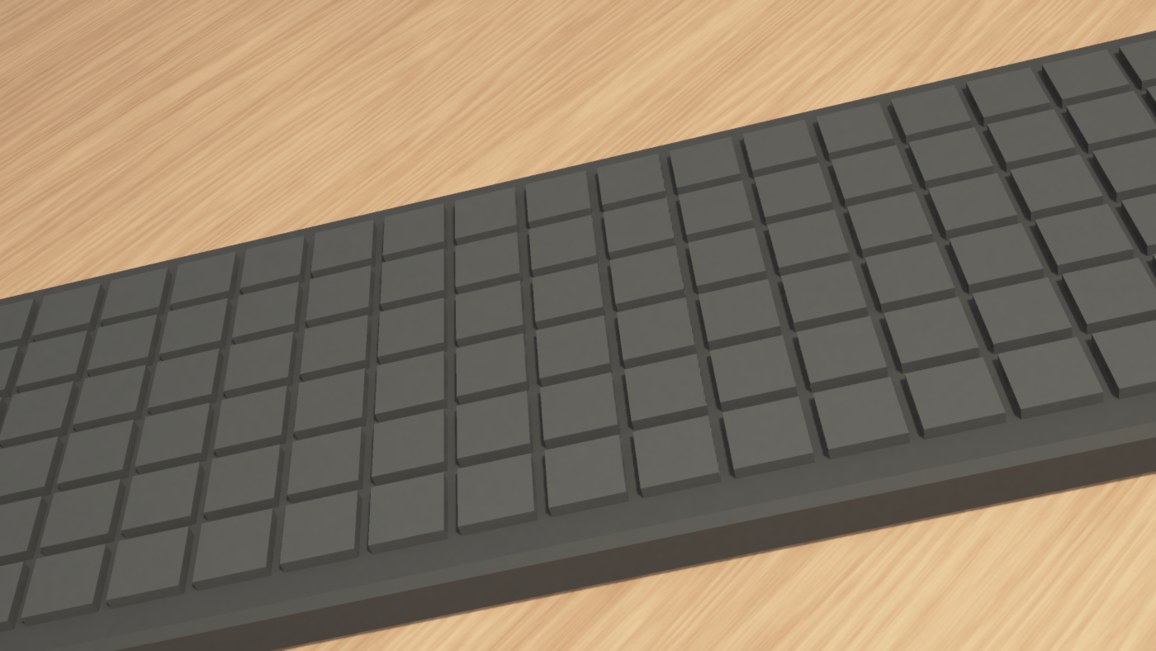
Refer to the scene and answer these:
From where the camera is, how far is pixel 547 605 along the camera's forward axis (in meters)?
0.298

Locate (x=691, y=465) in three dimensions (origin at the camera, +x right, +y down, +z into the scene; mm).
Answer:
(23, 28, 294)

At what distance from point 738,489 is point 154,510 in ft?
0.422

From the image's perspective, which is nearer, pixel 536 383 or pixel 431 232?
pixel 536 383

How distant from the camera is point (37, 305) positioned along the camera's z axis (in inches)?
15.46

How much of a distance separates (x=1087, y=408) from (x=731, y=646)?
84 mm

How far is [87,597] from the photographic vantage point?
12.05 inches

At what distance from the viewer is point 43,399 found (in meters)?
0.358

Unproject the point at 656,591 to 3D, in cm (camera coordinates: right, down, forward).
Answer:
(1.6, 5.3, 29.5)

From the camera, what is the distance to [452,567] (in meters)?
0.293

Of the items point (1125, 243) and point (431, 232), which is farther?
point (431, 232)

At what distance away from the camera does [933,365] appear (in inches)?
11.90

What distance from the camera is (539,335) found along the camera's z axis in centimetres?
33.4

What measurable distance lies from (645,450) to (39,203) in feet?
0.824

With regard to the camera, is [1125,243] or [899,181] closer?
[1125,243]

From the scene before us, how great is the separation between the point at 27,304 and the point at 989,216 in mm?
248

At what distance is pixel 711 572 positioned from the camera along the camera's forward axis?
0.295 m
